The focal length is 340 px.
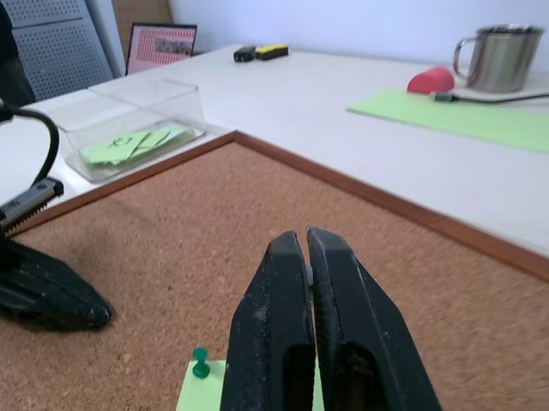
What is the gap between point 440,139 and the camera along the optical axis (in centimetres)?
33.4

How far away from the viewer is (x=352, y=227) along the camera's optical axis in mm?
222

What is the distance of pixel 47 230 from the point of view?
0.830ft

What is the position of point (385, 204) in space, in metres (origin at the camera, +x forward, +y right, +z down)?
(0.236, 0.082, -0.002)

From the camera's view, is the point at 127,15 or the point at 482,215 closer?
the point at 482,215

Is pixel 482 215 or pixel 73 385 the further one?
pixel 482 215

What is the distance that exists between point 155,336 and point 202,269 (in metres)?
0.048

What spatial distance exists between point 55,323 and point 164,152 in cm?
22.6

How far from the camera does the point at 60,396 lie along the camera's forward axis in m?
0.146

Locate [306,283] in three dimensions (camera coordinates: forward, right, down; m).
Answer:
(0.070, 0.008, 0.016)

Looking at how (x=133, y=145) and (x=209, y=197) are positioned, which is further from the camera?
(x=133, y=145)

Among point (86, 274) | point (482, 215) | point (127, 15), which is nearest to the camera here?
point (86, 274)

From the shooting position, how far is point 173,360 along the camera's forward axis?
156mm

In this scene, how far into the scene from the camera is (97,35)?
1.311 metres

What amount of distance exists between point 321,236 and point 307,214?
0.494 feet

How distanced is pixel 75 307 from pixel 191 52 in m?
0.880

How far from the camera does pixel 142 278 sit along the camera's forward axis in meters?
0.201

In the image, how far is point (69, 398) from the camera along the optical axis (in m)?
0.145

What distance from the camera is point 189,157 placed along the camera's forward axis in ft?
1.075

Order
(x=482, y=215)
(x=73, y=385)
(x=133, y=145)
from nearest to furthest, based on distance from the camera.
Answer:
(x=73, y=385) → (x=482, y=215) → (x=133, y=145)

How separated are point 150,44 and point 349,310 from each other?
3.770 feet

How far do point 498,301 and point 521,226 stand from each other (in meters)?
0.083

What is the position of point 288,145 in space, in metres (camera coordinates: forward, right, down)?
(0.350, 0.020, -0.065)
